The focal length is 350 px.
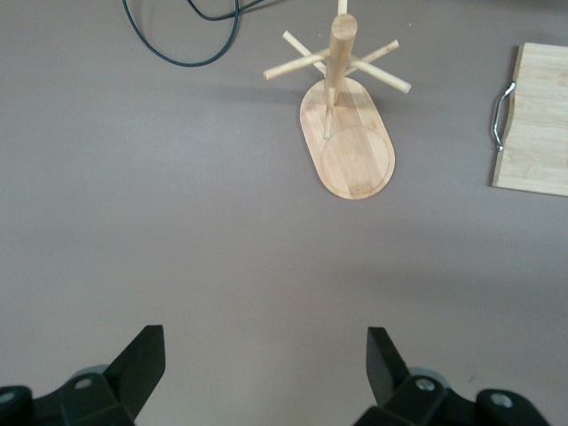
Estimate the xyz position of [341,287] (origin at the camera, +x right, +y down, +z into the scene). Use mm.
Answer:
(101, 130, 638)

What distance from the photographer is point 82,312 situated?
2.216 ft

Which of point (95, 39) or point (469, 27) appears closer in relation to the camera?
point (469, 27)

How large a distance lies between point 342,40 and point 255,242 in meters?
0.398

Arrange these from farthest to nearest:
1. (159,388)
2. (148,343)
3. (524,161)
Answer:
1. (159,388)
2. (524,161)
3. (148,343)

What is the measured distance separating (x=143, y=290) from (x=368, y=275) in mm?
431

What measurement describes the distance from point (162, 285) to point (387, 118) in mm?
518

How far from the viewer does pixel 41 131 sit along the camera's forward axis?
646 mm

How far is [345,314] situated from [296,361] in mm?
132

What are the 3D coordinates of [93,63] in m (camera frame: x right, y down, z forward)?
(-0.355, -0.282, 0.627)

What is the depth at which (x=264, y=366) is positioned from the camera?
0.662 m

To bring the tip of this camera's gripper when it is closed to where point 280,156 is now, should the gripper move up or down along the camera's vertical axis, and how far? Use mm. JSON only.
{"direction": "up", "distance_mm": 171}

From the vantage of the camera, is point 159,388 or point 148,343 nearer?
point 148,343

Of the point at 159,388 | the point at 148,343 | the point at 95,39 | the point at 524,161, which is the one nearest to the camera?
the point at 148,343

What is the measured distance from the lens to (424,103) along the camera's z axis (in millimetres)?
597

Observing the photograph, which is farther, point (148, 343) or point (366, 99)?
point (366, 99)

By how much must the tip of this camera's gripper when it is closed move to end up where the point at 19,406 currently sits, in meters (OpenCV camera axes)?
(-0.063, -0.010, -0.070)

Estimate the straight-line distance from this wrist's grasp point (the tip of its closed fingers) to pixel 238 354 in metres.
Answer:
0.545

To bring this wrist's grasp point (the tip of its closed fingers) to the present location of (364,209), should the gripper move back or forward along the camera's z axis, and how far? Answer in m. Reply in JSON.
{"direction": "forward", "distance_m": 0.457}

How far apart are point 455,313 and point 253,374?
0.399 meters

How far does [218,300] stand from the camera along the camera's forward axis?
65.5 cm

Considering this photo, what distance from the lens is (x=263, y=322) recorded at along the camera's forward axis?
2.144ft

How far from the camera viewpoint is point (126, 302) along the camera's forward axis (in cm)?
66.7

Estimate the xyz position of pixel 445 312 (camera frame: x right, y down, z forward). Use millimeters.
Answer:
(293, 177, 630)

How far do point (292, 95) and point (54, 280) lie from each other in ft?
1.914

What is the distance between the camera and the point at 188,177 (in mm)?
636

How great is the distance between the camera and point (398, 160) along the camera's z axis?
0.609 metres
